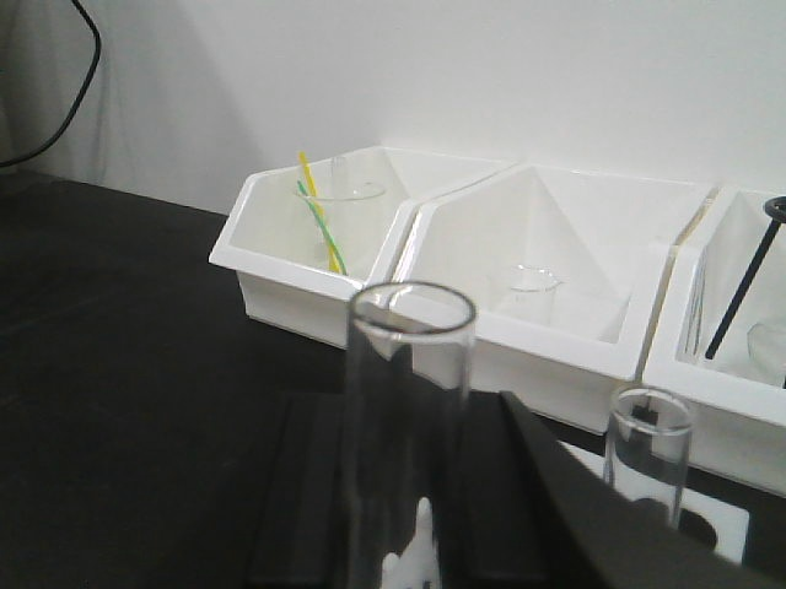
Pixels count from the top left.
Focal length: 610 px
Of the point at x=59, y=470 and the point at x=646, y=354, the point at x=646, y=354 is higher.
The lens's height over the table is 8.8 in.
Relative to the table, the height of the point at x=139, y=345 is 0.0 in.
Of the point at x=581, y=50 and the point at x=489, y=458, the point at x=489, y=458 is lower.
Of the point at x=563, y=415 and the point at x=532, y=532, the point at x=563, y=415 is lower.
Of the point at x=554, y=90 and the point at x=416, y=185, the point at x=416, y=185 is lower.
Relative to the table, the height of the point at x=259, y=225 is 3.6 in.
